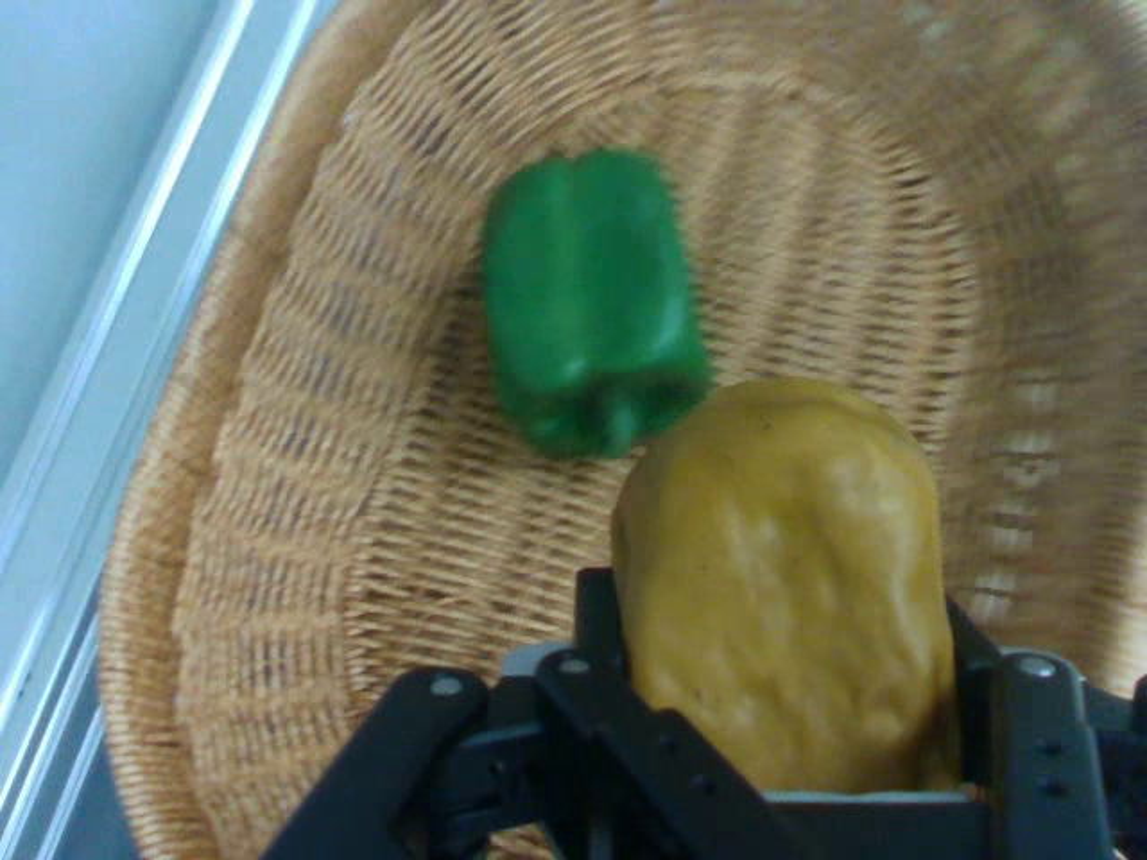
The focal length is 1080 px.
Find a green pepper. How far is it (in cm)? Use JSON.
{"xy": [595, 332], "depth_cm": 29.1}
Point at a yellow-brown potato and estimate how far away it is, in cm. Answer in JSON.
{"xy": [778, 524], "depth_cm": 14.5}
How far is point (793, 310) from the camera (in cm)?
34.7
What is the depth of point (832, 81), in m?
0.36
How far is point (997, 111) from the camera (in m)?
0.34
